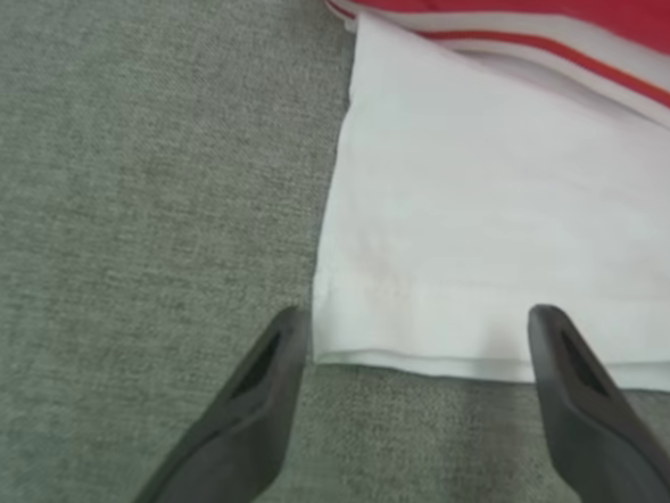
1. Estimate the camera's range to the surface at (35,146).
0.118 metres or so.
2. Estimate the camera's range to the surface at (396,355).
0.106 metres or so.
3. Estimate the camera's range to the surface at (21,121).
0.121 metres or so.
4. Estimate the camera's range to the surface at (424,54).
0.132 metres or so.
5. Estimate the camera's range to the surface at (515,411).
0.106 metres or so.
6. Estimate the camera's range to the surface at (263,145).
0.123 metres or so.
